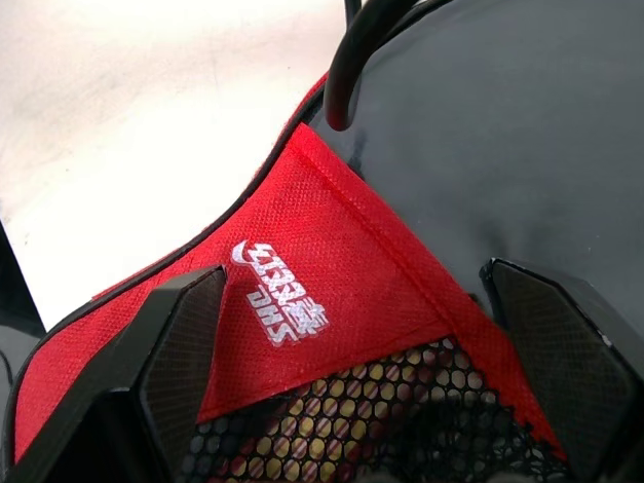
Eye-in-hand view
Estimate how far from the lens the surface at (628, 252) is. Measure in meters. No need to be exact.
0.10 meters, roughly.
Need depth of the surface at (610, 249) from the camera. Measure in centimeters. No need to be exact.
Maybe 10 centimeters.
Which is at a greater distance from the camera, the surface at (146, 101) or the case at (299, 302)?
The surface at (146, 101) is the more distant one.
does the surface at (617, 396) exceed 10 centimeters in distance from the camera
No.
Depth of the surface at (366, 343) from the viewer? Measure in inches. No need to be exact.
About 4 inches.
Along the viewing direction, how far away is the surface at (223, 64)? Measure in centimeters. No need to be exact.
It's roughly 19 centimeters from the lens.
